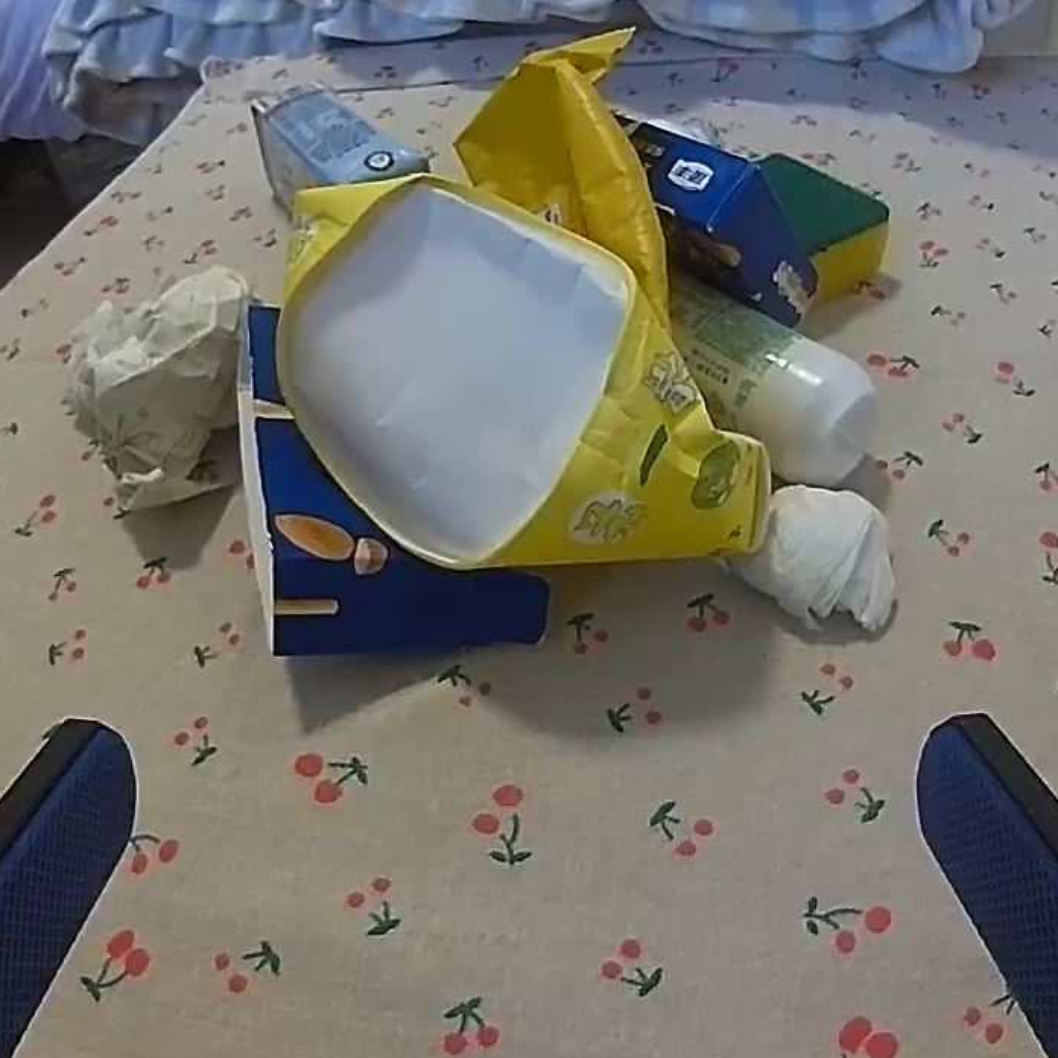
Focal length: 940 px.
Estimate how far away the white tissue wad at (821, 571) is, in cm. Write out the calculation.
Physical size ≈ 3.4 cm
Edge pixels: (794, 616), (866, 499)
Size in the image = √((866 − 794)² + (616 − 499)²) = 137 px
Distance = focal length × physical size / size in the image = 940 × 3.4 / 137 = 23.3 cm
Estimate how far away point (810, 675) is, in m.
0.212
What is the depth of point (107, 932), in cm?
17.1
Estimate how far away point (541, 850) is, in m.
0.185
